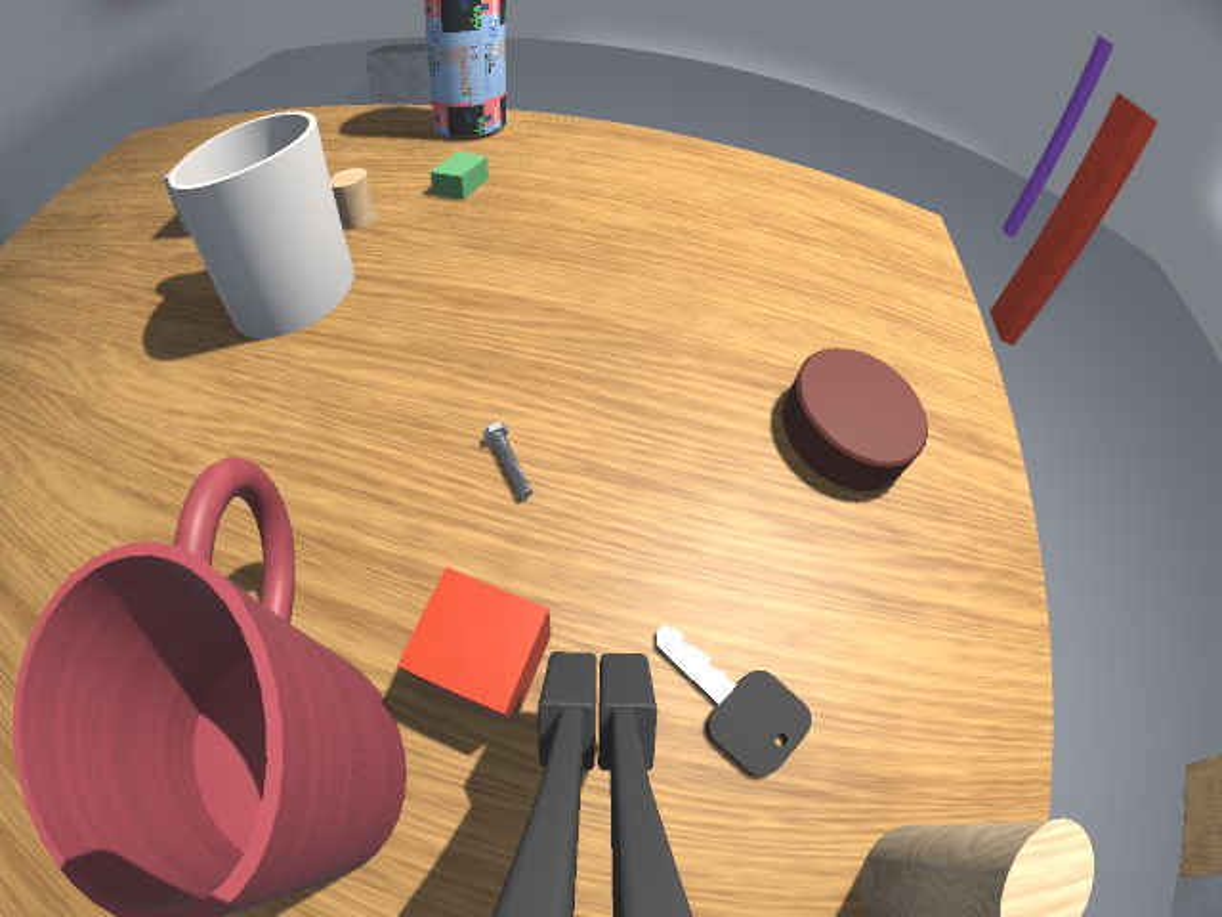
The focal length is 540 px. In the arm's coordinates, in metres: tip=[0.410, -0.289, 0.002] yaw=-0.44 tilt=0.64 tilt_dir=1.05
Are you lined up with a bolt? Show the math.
Bolt: at (508, 457)
Spot straight below the gripper: (592, 698)
Gap right in the picture ≈ -0.030 m
Gap up in the picture ≈ 0.076 m
Picture right, in the arm's axes = (cos(yaw), sin(yaw)) = (cos(-0.44), sin(-0.44)) = (0.905, -0.426)
Picture up, in the arm's axes = (-sin(yaw), cos(yaw)) = (0.426, 0.905)
Move = gap right · picture right + gap up · picture up = -0.030 · (0.905, -0.426) + 0.076 · (0.426, 0.905) = (0.005, 0.082) m
Target = tip + move = (0.410, -0.289) + (0.005, 0.082) = (0.415, -0.207) m
Length of the move = √(0.005² + 0.082²) = 0.082 m
Lined up (within 0.02 m)? 0.082 ≥ 0.02, so no
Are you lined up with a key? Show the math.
Key: at (743, 709)
Spot straight below the gripper: (592, 698)
Gap right in the picture ≈ 0.044 m
Gap up in the picture ≈ -0.005 m
Picture right, in the arm's axes = (cos(yaw), sin(yaw)) = (cos(-0.44), sin(-0.44)) = (0.905, -0.426)
Picture up, in the arm's axes = (-sin(yaw), cos(yaw)) = (0.426, 0.905)
Move = gap right · picture right + gap up · picture up = 0.044 · (0.905, -0.426) + (-0.005) · (0.426, 0.905) = (0.038, -0.023) m
Target = tip + move = (0.410, -0.289) + (0.038, -0.023) = (0.448, -0.312) m
Length of the move = √(0.038² + (-0.023)²) = 0.044 m
Lined up (within 0.02 m)? 0.044 ≥ 0.02, so no
